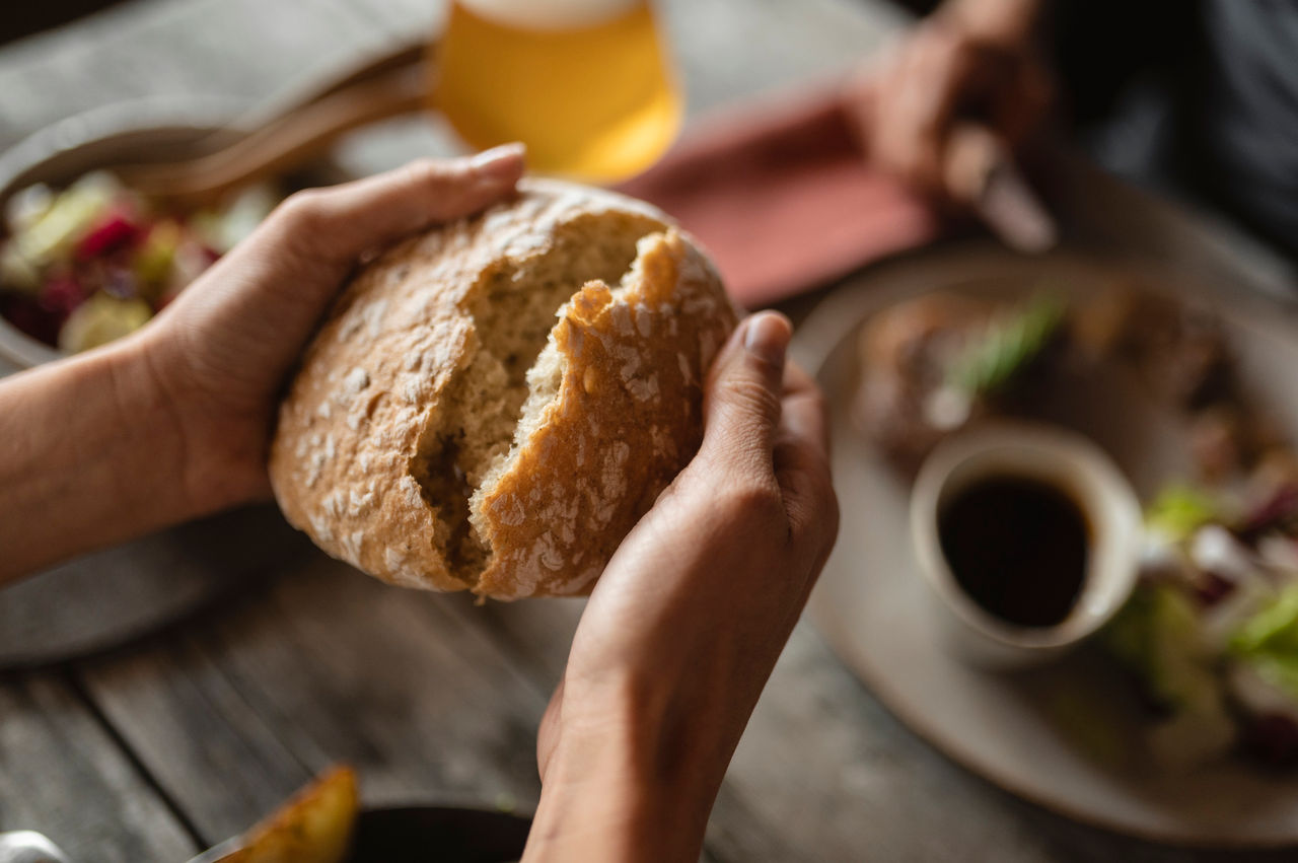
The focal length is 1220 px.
What would you say the width of the round bread loaf is?

15.6 centimetres

Quick one: depth of the round bread loaf?

39.9 centimetres

Measure the straight-line distance from the round bread loaf seen at x=504, y=394 to the pink cloth napkin seen at x=784, y=196.

30.8 centimetres

Camera-to-pink cloth napkin range?

65.9 centimetres

